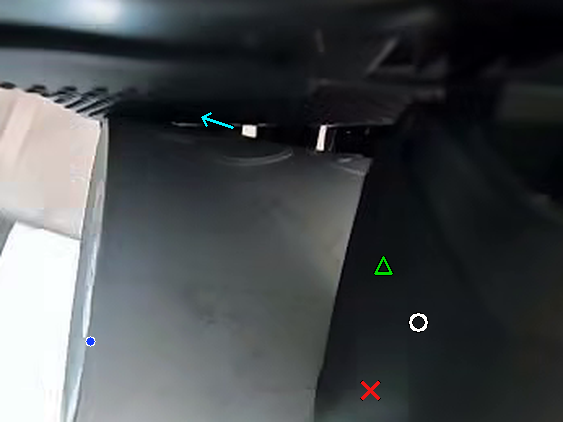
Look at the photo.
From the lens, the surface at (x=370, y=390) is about 2.4 inches away.
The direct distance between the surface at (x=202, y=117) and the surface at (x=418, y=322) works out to 2.1 inches.
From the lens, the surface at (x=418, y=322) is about 2.2 inches away.
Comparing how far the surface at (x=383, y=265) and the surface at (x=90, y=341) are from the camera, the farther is the surface at (x=90, y=341).
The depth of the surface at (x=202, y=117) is 3.5 inches.
